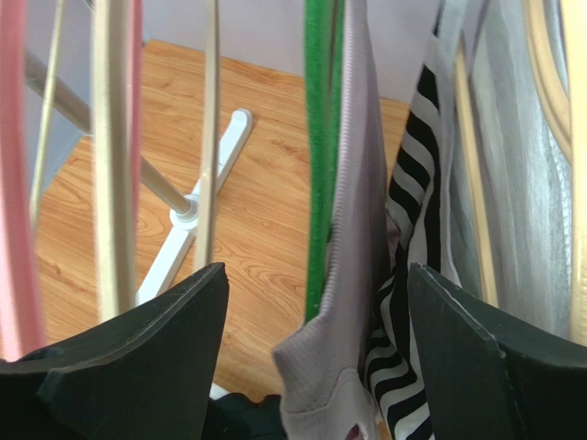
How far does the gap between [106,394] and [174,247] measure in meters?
0.572

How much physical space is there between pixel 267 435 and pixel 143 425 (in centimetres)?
38.1

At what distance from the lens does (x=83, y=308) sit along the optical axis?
638mm

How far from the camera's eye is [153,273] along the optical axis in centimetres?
61.3

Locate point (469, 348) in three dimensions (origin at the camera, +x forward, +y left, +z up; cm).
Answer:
(8.4, -3.6, -2.6)

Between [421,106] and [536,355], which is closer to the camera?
[536,355]

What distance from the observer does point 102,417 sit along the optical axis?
0.066 m

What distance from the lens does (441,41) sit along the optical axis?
0.673 feet

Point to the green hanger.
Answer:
(324, 136)

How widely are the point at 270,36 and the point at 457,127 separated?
51.7 cm

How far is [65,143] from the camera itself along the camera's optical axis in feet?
2.517

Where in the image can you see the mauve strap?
(353,234)

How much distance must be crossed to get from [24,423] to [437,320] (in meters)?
0.088

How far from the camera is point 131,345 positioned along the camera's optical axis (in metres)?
0.080

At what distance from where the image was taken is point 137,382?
7.8cm

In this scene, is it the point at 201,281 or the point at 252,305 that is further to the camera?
the point at 252,305

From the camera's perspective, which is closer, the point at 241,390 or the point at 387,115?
the point at 241,390

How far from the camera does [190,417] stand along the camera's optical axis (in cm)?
10.8

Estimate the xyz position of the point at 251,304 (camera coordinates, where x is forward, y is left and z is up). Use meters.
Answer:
(0.585, 0.056, -0.115)
